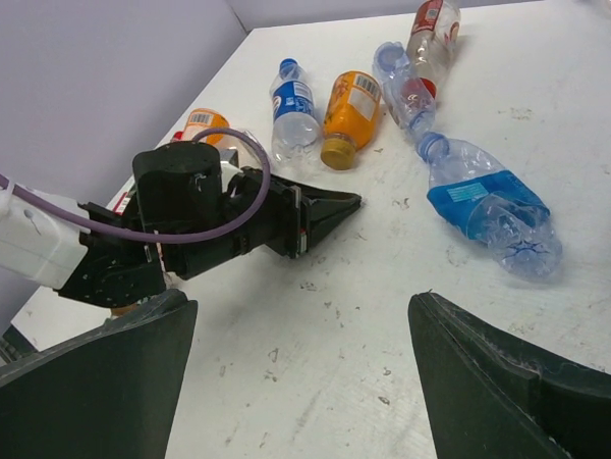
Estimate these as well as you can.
> Which side of the blue-labelled bottle @ (479, 196) is the orange bottle @ (355, 94) on, right or left?
left
> Would moving the blue-labelled bottle @ (479, 196) a bit to the right, as the camera sees it, bring it sideways closer to the orange bottle @ (355, 94)?
no
